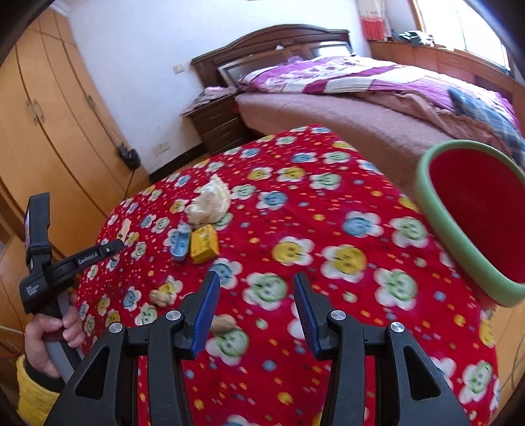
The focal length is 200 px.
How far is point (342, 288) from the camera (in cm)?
14.8
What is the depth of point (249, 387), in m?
0.116
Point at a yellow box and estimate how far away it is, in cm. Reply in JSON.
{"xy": [205, 242], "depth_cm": 21.6}
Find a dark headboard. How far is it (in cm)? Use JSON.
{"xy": [210, 67], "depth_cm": 146.3}
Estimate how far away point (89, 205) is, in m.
0.681
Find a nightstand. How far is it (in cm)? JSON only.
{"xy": [219, 125], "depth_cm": 156.8}
